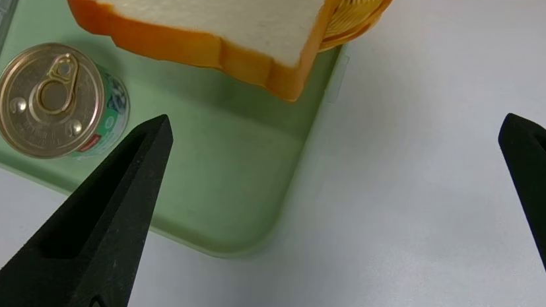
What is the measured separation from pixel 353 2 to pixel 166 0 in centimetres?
9.6

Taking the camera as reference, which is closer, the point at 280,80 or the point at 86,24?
the point at 280,80

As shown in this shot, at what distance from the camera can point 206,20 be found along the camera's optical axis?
7.42 inches

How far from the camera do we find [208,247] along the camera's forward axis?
263mm

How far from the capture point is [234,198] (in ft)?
0.864

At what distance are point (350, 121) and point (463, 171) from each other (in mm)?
73

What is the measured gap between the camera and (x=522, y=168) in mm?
103

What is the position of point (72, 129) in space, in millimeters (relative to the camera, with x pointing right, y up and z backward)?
(-112, 13, -246)

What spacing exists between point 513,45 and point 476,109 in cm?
4.6

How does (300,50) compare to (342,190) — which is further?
(342,190)

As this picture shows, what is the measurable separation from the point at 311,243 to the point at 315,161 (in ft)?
0.162

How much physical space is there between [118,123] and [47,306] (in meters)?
0.215

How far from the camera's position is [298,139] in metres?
0.261

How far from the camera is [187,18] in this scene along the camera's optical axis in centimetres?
18.9

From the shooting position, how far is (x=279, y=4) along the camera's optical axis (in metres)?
0.192

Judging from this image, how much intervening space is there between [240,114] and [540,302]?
0.205 metres

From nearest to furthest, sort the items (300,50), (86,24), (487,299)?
(300,50) → (86,24) → (487,299)

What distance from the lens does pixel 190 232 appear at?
26.6 centimetres

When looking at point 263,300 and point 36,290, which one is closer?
point 36,290

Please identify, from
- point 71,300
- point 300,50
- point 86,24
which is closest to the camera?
point 71,300

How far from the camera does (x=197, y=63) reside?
0.645ft

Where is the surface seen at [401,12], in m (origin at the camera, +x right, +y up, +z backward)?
(0.079, 0.088, -0.260)

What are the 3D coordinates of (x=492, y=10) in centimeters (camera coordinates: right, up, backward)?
(13.4, 8.7, -25.2)
